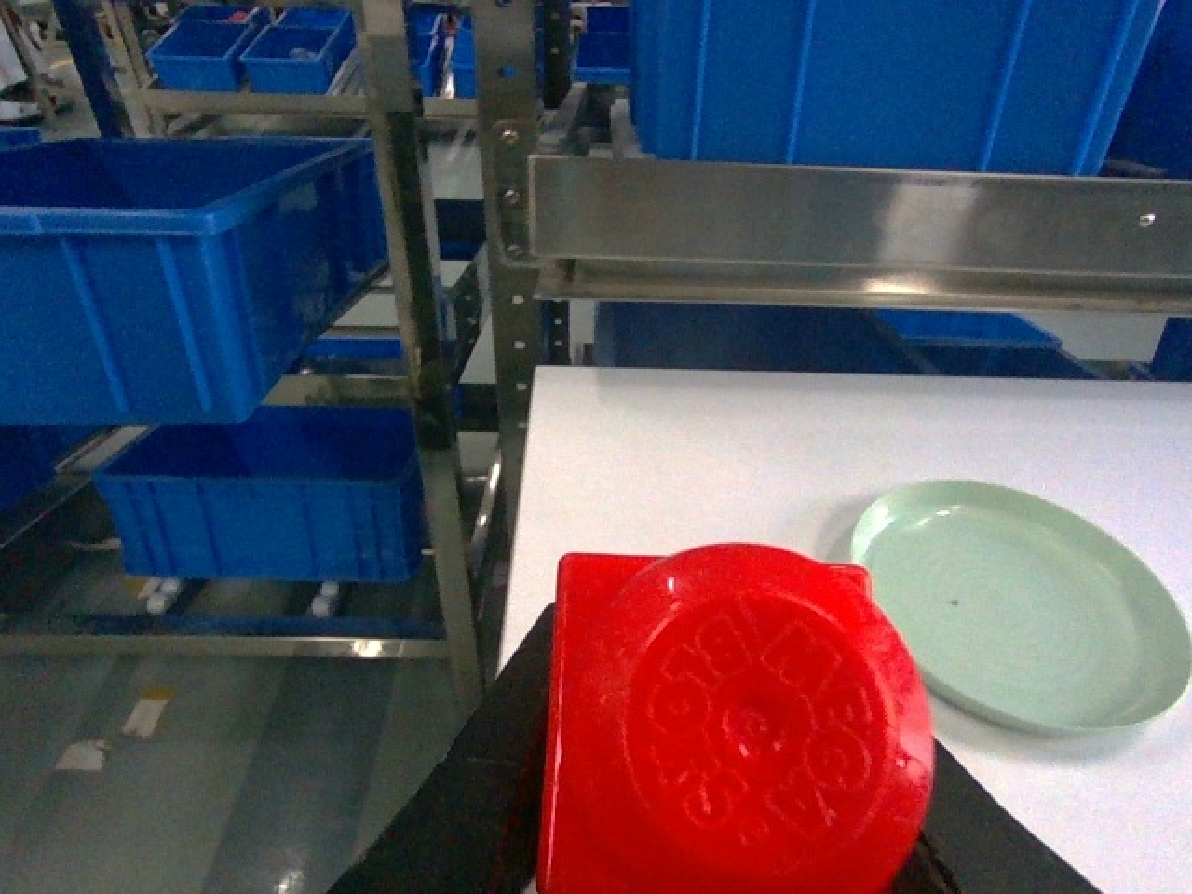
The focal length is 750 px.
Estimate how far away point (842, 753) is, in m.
0.061
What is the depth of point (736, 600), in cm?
6.5
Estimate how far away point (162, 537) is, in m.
1.049
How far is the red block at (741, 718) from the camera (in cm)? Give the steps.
Physical size ≈ 3.4 cm
Edges: (548, 718), (930, 718)
Apparent size = 930 − 548 = 382 px
Distance = focal length × physical size ÷ apparent size = 750 × 3.4 ÷ 382 = 6.7 cm
